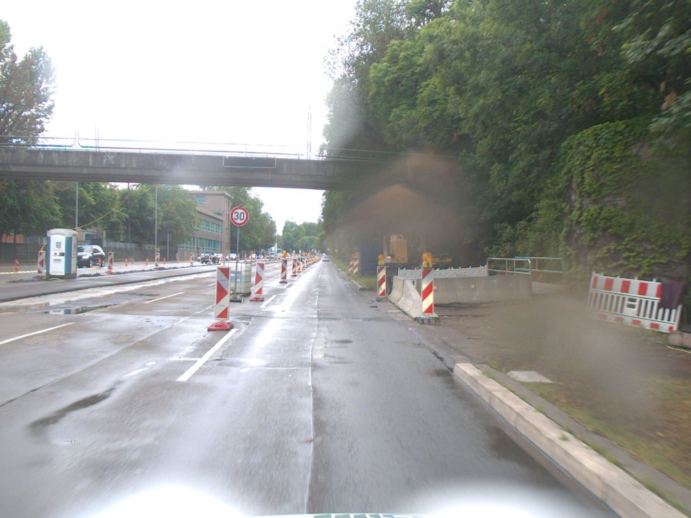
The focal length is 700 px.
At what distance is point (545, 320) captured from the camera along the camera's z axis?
50.8 ft

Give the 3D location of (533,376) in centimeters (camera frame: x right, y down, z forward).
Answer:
(234, 139, 873)

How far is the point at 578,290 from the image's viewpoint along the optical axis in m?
16.2

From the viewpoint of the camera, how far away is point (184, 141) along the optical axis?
108 feet

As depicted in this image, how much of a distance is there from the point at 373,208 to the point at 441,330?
139 ft

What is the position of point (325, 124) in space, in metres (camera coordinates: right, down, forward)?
(-1.40, -8.76, 47.59)

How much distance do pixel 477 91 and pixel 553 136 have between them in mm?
2488

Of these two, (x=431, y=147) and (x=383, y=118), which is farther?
(x=383, y=118)

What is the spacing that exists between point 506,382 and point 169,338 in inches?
264

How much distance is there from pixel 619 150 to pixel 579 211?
5.51 feet

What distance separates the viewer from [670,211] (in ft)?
46.3

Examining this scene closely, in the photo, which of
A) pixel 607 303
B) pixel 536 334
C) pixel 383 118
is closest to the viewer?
pixel 536 334

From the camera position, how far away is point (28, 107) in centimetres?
5896

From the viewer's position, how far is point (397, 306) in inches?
829

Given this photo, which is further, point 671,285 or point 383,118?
point 383,118

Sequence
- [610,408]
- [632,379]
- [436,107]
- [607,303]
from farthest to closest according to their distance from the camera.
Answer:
[436,107] > [607,303] > [632,379] > [610,408]

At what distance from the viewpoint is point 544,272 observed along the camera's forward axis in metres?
23.9

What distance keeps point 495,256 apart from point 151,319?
17.6 m

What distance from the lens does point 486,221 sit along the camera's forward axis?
33144 millimetres

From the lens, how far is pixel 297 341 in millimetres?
12321

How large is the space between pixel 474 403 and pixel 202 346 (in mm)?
5559

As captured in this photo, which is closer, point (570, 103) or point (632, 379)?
point (632, 379)

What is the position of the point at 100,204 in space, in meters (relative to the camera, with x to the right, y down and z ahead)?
(-26.96, -5.75, 76.33)
